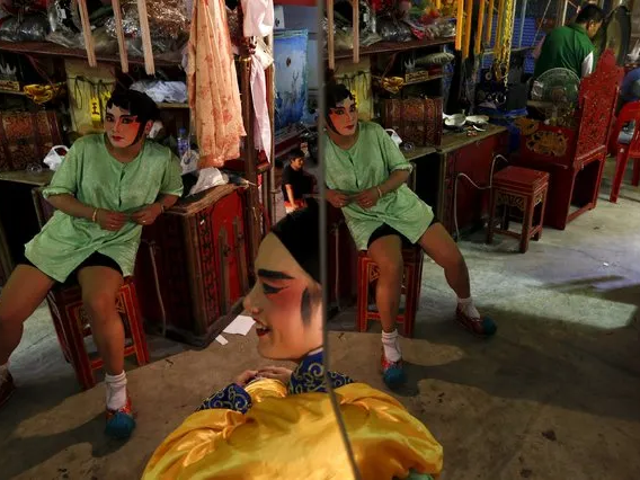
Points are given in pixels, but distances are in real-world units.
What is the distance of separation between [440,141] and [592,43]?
1.18 metres

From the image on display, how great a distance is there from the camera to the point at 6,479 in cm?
178

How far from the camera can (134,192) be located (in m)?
1.89

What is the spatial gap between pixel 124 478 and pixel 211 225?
1040 mm

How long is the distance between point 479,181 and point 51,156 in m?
1.97

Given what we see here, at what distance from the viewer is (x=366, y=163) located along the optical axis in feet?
3.79

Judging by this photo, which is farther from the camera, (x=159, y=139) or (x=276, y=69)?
(x=159, y=139)

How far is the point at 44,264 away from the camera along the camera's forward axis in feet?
6.20

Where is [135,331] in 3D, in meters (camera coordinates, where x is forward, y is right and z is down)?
(2.22, -0.77, 0.38)

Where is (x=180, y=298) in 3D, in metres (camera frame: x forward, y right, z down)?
(2.42, -0.63, 0.26)

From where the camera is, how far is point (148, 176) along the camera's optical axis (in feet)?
6.24

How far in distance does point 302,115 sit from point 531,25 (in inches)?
60.8

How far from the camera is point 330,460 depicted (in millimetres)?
804

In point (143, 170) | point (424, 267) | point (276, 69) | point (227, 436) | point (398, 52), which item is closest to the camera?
point (227, 436)

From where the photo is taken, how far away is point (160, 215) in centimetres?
225

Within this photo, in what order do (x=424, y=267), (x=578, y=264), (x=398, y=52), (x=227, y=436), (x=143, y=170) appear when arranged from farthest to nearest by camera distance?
(x=578, y=264)
(x=424, y=267)
(x=143, y=170)
(x=398, y=52)
(x=227, y=436)

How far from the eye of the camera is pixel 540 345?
2.30 metres

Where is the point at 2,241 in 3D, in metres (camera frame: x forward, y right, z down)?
(2.63, -1.57, 0.01)

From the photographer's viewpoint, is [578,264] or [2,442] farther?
[578,264]

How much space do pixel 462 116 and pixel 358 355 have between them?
4.67 feet

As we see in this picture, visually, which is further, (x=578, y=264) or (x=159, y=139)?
(x=578, y=264)

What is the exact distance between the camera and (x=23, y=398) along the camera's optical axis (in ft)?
7.07

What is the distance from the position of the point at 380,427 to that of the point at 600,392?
5.21 feet
